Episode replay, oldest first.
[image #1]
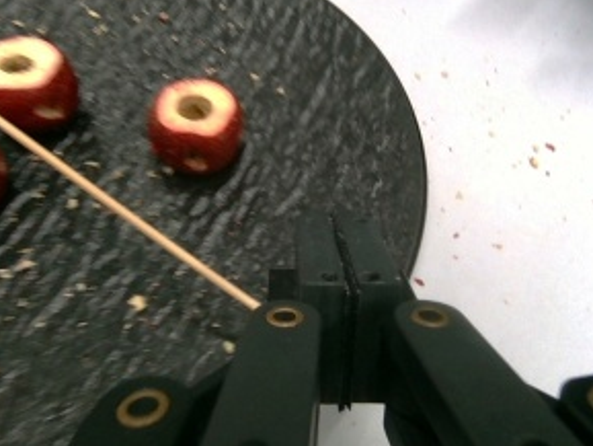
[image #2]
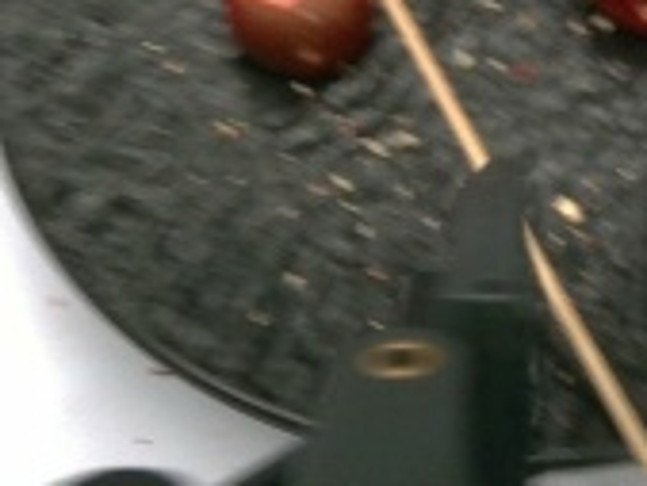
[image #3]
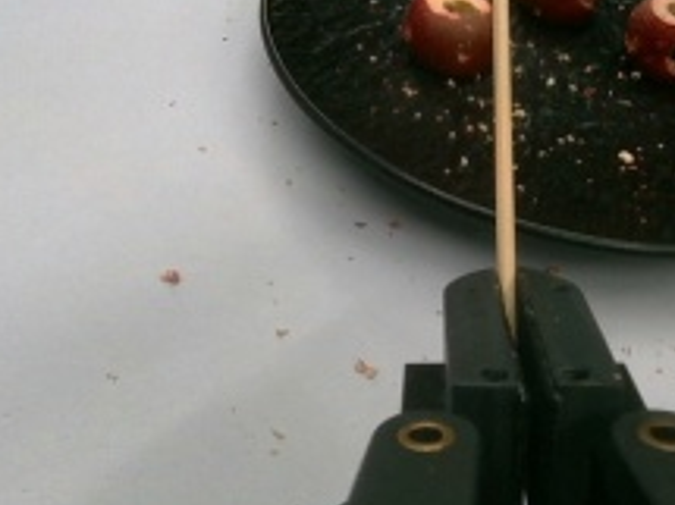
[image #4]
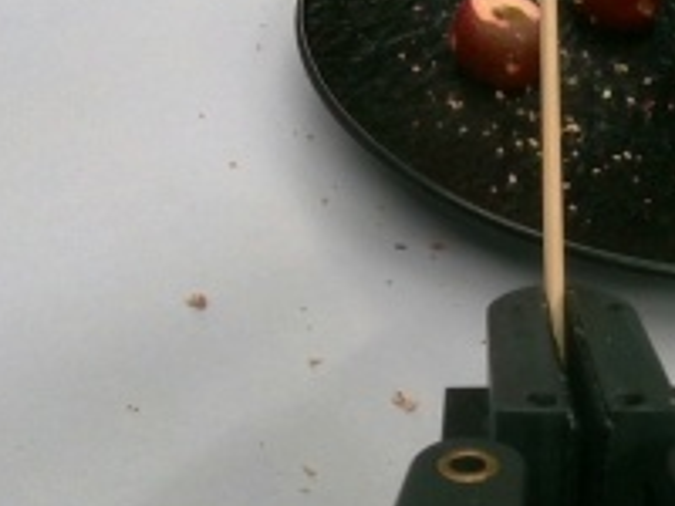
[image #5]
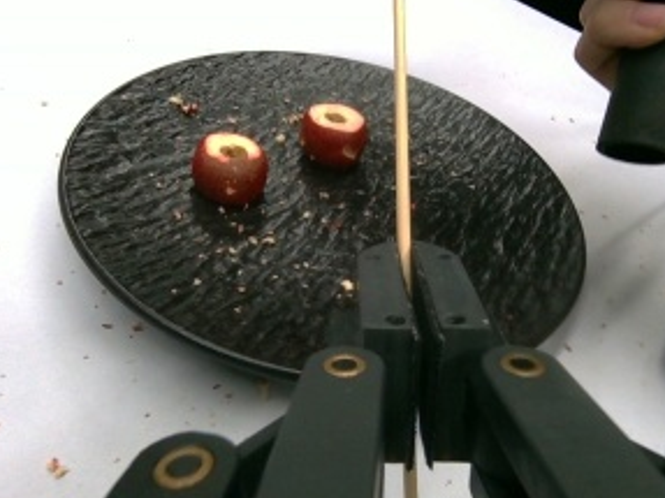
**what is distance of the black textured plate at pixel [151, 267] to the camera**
Roughly 6.2 inches.

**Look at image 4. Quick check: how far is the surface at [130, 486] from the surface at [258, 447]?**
Roughly 1.0 inches.

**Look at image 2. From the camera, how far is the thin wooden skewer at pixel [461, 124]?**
Roughly 6.4 inches.

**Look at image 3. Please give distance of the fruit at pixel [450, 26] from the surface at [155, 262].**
Roughly 4.3 inches.

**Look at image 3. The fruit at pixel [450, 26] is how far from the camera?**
Roughly 8.1 inches.

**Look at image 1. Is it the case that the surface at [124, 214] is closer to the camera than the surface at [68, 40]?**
Yes.

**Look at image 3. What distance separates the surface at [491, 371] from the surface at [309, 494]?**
Roughly 2.9 inches.

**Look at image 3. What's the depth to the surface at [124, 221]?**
Roughly 7.4 inches.

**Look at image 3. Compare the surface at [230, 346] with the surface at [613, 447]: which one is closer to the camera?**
The surface at [613, 447].

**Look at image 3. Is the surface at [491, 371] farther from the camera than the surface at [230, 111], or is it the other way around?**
The surface at [230, 111].

